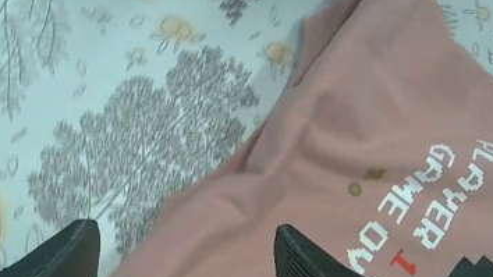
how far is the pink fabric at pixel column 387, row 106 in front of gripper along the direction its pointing roughly 122 millimeters
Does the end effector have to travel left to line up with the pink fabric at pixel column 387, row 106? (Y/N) N
